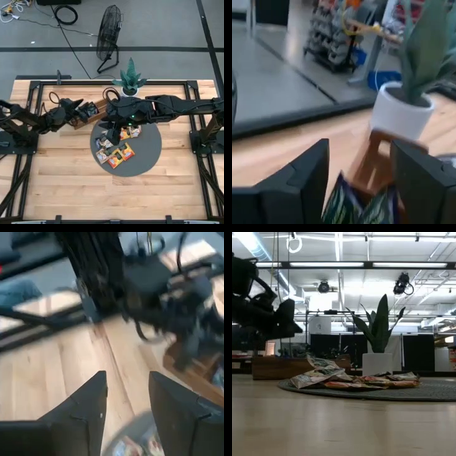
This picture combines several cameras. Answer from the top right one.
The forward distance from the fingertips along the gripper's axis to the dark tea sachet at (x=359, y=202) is 2.4 cm.
